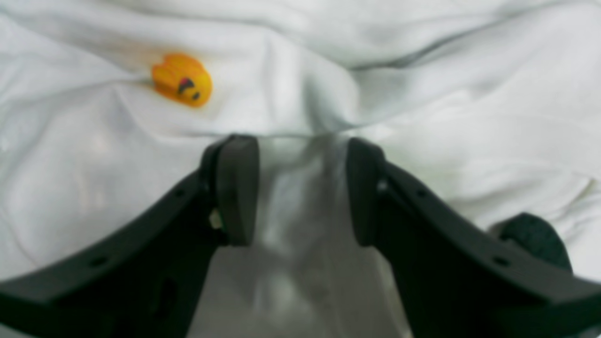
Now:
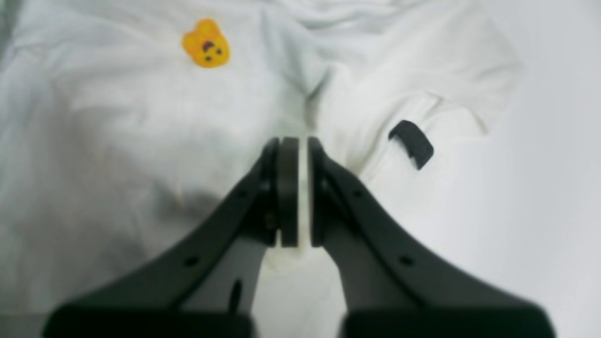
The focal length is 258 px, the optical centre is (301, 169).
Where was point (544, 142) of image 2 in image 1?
out of view
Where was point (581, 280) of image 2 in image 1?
out of view
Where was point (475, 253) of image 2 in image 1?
out of view
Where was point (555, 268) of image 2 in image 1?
out of view
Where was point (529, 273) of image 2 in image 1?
out of view
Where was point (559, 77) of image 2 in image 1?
out of view
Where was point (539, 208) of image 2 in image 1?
out of view
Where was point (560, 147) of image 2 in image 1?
out of view
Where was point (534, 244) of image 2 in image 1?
out of view
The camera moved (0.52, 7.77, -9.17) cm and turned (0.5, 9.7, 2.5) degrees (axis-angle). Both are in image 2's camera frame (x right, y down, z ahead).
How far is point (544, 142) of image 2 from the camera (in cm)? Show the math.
Same point in image 1: out of view, so can't triangulate
Depth by eye ≈ 22.7 cm
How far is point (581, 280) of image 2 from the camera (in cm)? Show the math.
Same point in image 1: out of view, so can't triangulate
Depth by eye ≈ 20.8 cm
